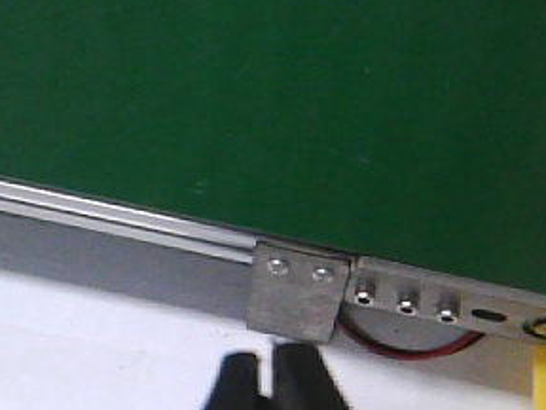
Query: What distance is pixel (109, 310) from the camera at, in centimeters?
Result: Approx. 37.0 centimeters.
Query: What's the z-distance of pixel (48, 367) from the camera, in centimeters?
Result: Approx. 35.6 centimeters.
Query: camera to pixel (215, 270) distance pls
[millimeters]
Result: Approx. 376 millimeters.
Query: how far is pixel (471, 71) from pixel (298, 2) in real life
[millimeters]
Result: Approx. 72 millimeters.
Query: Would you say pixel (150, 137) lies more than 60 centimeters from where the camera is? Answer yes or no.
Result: No.
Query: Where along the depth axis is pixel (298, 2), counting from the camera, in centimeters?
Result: Approx. 36.5 centimeters.
